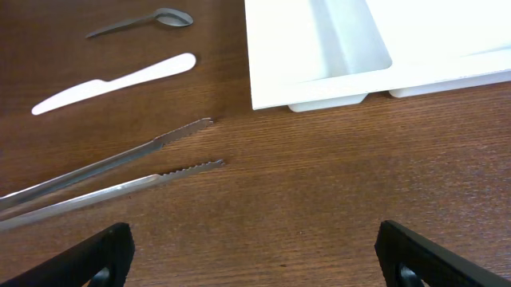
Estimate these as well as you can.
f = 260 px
How far in front of the end effector tip, along its axis, is the spoon at [169, 16]? Reply in plain English. Answer: Around 253mm to go.
How far in front of the end effector tip, along its axis, is the white plastic knife at [176, 64]? Reply in plain English. Answer: Around 193mm to go.
Before grasping the spoon at [169, 16], what lateral and vertical alignment move is needed? Reply in plain English. Answer: 98mm left and 74mm up, then it's aligned.
how far to strafe and how far to raise or lower to aim at the white plastic knife at [176, 64]
Reply in plain English. Answer: Just 79mm left and 30mm up.
